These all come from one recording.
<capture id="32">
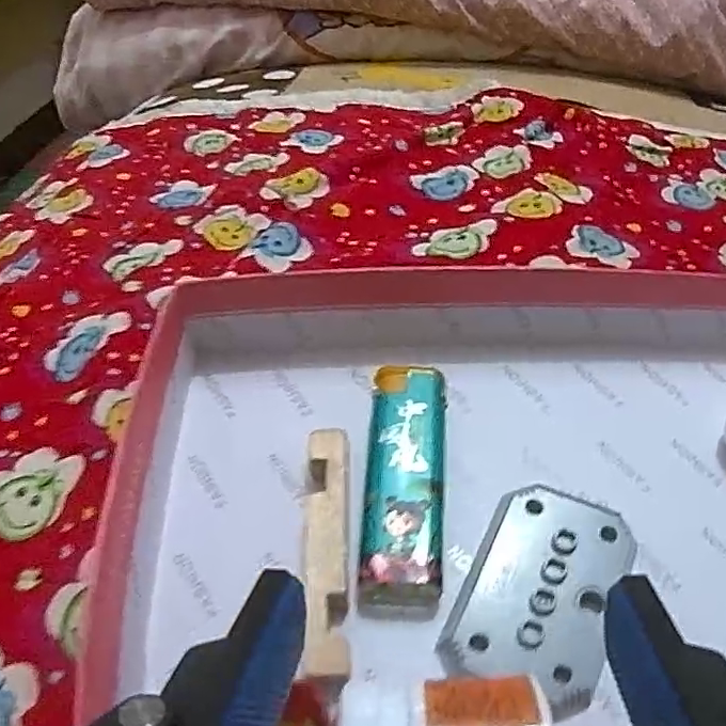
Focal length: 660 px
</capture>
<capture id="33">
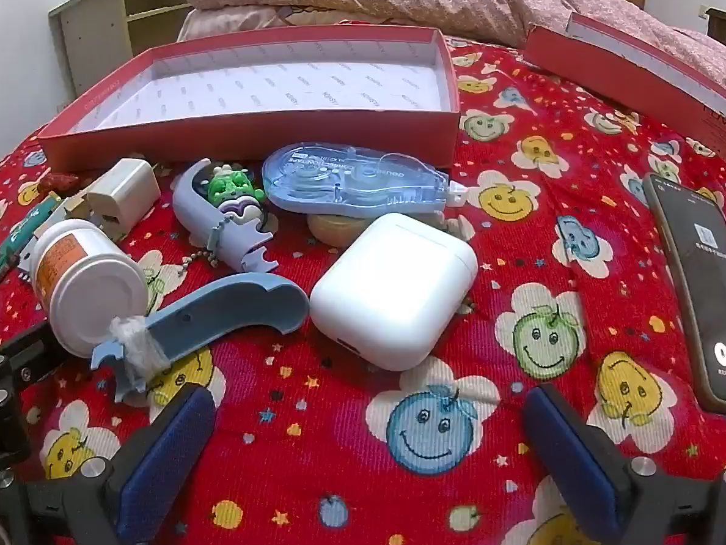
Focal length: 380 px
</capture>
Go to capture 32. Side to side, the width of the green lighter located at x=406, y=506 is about 23 millimeters.
